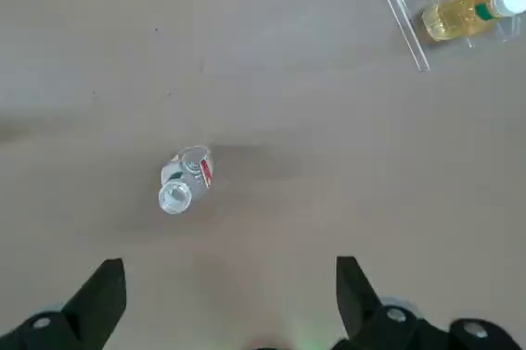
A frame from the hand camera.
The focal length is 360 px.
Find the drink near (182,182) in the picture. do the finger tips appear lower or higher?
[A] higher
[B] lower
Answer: B
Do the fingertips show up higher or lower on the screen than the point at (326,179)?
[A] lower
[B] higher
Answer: A
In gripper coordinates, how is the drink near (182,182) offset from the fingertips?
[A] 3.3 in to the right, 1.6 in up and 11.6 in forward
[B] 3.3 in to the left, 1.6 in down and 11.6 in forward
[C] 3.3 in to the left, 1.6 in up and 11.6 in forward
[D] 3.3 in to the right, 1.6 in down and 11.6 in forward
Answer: B
